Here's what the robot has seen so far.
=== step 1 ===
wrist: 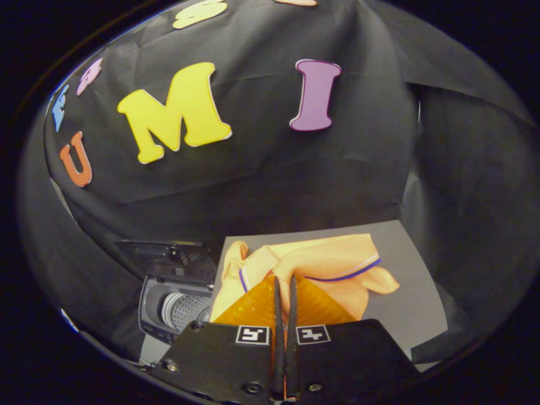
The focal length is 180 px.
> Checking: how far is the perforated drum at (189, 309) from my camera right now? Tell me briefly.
Around 42.6 cm.
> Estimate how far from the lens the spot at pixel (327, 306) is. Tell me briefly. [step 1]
About 8.5 cm from the camera.
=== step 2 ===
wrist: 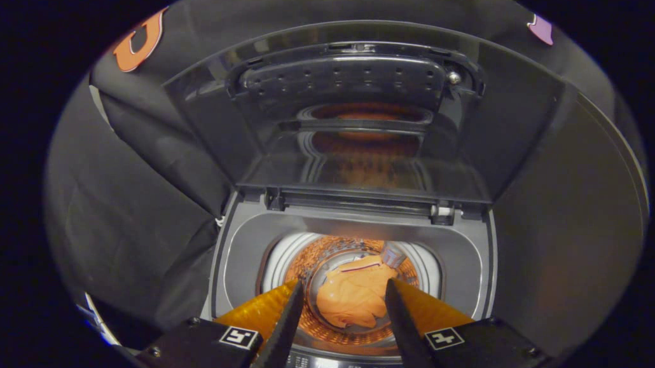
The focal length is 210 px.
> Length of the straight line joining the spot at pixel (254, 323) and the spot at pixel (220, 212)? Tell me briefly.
Roughly 106.1 cm in a straight line.
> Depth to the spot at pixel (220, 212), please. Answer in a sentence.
The spot at pixel (220, 212) sits about 98.8 cm away.
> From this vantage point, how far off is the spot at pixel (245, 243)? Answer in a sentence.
The camera is 25.6 cm from the spot at pixel (245, 243).
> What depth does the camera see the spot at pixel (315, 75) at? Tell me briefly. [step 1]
Approximately 38.0 cm.
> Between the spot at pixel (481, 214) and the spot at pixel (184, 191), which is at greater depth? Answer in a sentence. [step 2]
The more distant is the spot at pixel (184, 191).
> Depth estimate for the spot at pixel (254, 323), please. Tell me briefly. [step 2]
Looks like 7.7 cm.
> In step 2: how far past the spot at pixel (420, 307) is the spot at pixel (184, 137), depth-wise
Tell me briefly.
About 52.4 cm.
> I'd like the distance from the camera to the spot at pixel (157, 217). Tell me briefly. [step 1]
Looks like 72.0 cm.
